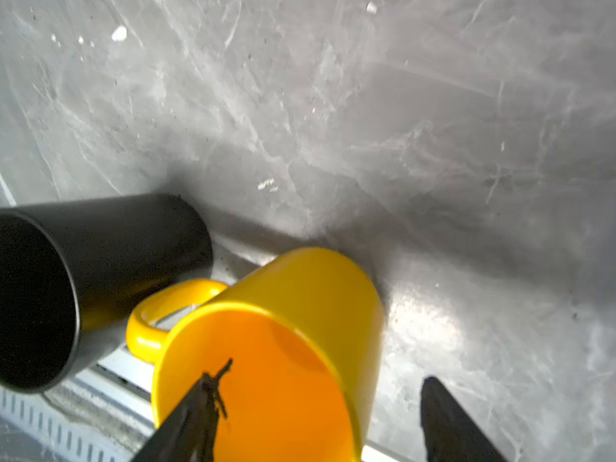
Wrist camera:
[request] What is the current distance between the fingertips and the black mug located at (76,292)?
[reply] Estimated at 10.7 cm.
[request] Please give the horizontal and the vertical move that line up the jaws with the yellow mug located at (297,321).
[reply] 0.4 cm left and 0.3 cm up in the end effector's frame.
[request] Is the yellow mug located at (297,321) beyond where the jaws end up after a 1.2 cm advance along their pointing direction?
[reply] Yes
